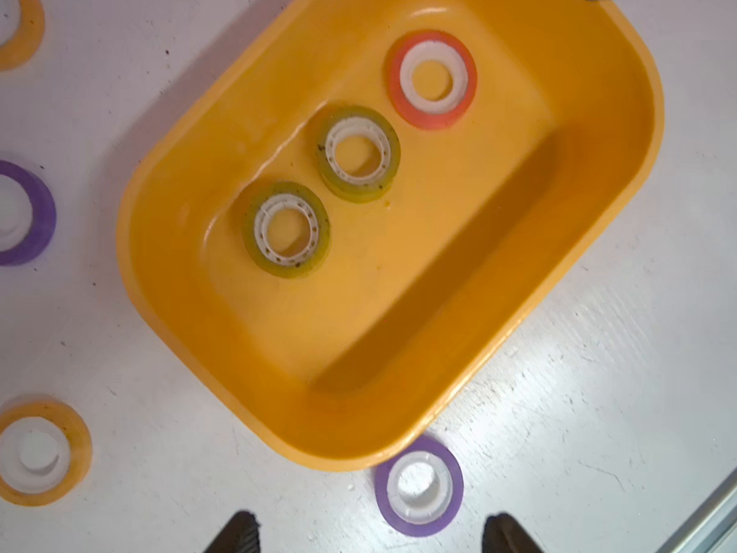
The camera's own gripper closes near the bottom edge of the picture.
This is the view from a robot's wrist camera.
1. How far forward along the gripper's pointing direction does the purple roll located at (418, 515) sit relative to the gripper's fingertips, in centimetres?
roughly 10.8 centimetres
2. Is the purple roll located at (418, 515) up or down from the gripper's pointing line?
down
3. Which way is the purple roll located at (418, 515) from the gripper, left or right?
right
